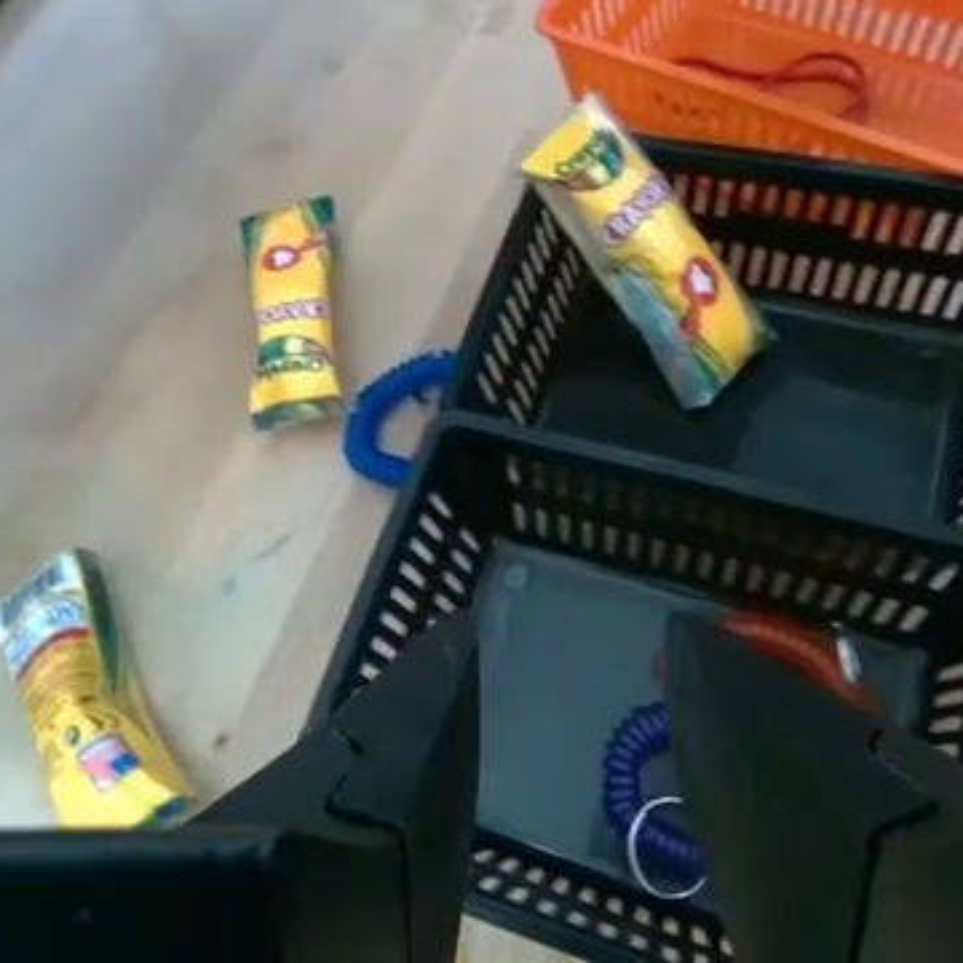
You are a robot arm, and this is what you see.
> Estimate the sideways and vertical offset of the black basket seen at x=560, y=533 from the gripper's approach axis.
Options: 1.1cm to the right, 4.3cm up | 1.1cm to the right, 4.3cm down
1.1cm to the right, 4.3cm down
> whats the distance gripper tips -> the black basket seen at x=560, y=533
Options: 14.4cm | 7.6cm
14.4cm
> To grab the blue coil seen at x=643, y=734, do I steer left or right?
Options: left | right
right
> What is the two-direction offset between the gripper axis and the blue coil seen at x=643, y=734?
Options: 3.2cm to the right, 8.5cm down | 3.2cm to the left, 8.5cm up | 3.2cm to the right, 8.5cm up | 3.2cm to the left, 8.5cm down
3.2cm to the right, 8.5cm down
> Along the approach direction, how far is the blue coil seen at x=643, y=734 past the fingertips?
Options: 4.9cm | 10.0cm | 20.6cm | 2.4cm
10.0cm
